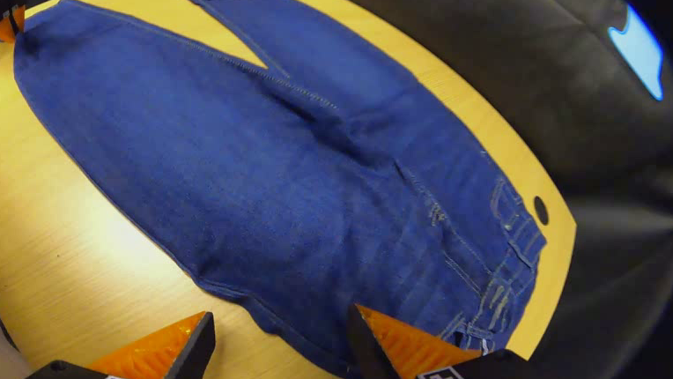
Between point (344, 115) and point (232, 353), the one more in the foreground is point (232, 353).
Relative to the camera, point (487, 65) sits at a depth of 391 mm.
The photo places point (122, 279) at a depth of 142 mm.
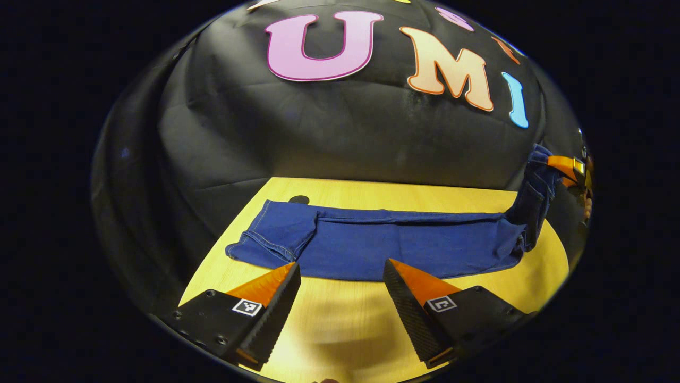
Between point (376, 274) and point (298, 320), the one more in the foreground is point (298, 320).
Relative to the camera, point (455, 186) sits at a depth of 461 mm.
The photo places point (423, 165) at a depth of 421 mm.
